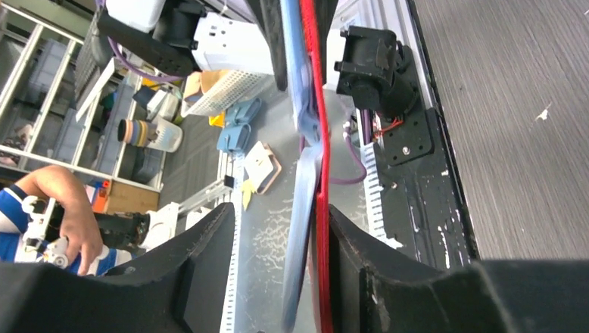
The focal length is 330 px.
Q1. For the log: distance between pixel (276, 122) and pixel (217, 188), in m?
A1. 0.228 m

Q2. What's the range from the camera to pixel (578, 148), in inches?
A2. 13.2 in

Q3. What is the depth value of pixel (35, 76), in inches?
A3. 125.7 in

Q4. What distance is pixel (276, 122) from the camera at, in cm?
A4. 75.3 cm

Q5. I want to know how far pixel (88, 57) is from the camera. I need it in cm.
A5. 67.2 cm

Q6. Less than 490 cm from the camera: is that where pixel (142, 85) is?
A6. Yes

